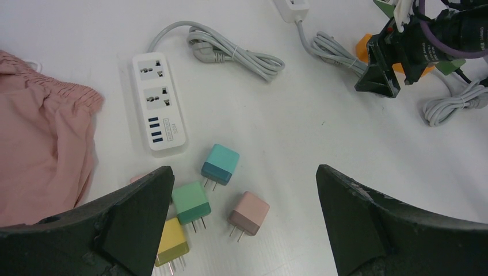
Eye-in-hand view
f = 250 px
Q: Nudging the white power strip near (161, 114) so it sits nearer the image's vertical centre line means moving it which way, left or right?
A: Right
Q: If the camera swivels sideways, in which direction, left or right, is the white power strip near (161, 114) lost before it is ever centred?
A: Right
